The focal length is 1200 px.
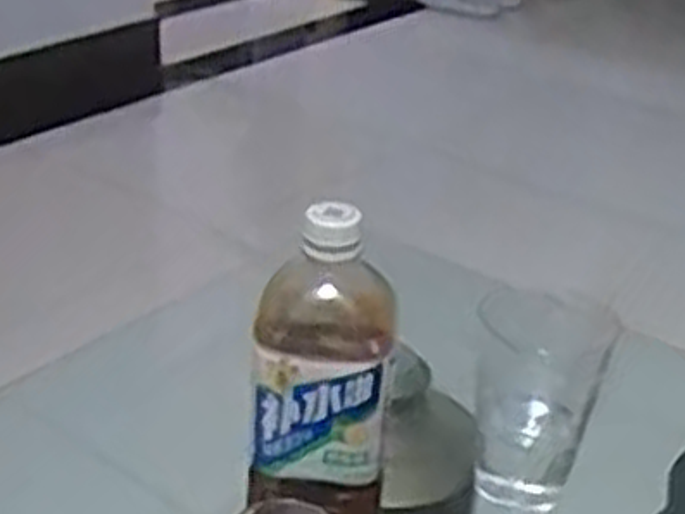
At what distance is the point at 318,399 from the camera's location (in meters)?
0.642

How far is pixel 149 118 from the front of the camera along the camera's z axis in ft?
8.829

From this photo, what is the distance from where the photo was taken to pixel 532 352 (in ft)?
2.491

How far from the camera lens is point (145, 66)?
2.738 metres

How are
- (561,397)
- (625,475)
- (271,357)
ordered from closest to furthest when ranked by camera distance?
(271,357) < (561,397) < (625,475)

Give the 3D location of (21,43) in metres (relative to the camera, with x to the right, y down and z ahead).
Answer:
(-0.673, -0.448, 2.489)

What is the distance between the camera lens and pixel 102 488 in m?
1.262

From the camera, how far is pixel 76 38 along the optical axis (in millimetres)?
2600

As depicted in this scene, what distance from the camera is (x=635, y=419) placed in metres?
1.410

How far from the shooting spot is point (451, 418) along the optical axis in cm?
97.2

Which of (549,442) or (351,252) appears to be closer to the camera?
(351,252)

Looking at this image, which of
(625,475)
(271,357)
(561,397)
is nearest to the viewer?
(271,357)

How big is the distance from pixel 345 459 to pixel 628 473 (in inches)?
33.42

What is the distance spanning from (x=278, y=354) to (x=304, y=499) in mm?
92

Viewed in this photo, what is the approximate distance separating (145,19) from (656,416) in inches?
68.39

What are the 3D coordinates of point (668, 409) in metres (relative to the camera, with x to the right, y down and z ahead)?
(0.371, 0.176, 1.408)

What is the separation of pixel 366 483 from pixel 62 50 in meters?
2.083

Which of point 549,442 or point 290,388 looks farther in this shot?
point 549,442

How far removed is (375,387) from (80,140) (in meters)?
2.030

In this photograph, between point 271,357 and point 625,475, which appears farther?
point 625,475

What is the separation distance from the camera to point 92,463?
49.48 inches

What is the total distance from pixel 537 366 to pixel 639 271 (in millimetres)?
1631

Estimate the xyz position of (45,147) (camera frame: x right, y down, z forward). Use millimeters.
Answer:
(-623, -231, 2485)
